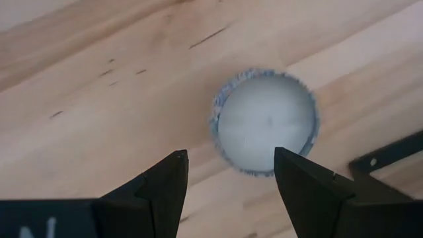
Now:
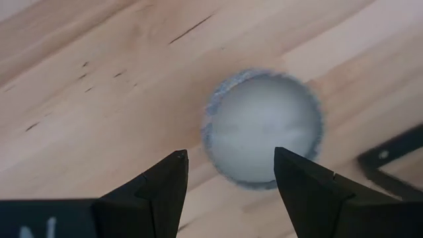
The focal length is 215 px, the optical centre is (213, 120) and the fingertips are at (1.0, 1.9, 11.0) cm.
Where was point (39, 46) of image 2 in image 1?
[71, 42]
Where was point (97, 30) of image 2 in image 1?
[125, 31]
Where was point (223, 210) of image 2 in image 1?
[223, 205]
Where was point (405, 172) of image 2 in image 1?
[393, 178]
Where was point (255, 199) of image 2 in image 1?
[257, 195]
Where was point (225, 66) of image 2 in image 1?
[235, 72]
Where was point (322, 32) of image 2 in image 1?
[326, 48]
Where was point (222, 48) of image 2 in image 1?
[233, 57]
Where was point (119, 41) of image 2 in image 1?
[144, 43]
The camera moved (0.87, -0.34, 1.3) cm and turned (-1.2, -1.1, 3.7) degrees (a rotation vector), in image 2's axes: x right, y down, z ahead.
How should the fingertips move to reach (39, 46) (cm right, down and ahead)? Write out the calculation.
Same point in image 1: (71, 42)
Lens distortion: small
Corrected for the turn = (71, 42) rotated by (1.2, 1.1, -3.7) degrees = (71, 47)
Disparity in x = 71 - 39 = 32 px
Pixels from centre = 71 - 213 = -142 px
Depth = (focal length × move right - pixels from centre × move ahead) / disparity = (215 × 0.87 - (-142) × 1.3) / 32 = (187.05 - (-184.6)) / 32 = 371.65 / 32 = 11.6 cm
Right of the camera ≈ -9.5 cm
Down from the camera ≈ -4.1 cm
From the fingertips = (right, down, depth) - fingertips = (-9.5, -4.1, 11.6) - (1.0, 1.9, 11.0) = (-10.5, -6.0, 0.6) cm
Is that point where the fingertips would close? no
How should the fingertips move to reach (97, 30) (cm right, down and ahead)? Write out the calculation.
Same point in image 1: (125, 31)
Lens distortion: small
Corrected for the turn = (125, 31) rotated by (1.2, 1.1, -3.7) degrees = (123, 32)
Disparity in x = 123 - 97 = 26 px
Pixels from centre = 123 - 213 = -90 px
Depth = (focal length × move right - pixels from centre × move ahead) / disparity = (215 × 0.87 - (-90) × 1.3) / 26 = (187.05 - (-117)) / 26 = 304.05 / 26 = 11.7 cm
Right of the camera = (x - centre x) × depth / focal length = (97 - 213) × 11.7 / 215 = -6.3 cm
Down from the camera = (y - centre y) × depth / focal length = (30 - 120) × 11.7 / 215 = -4.9 cm
From the fingertips = (right, down, depth) - fingertips = (-6.3, -4.9, 11.7) - (1.0, 1.9, 11.0) = (-7.3, -6.8, 0.7) cm
Is that point where the fingertips would close? no
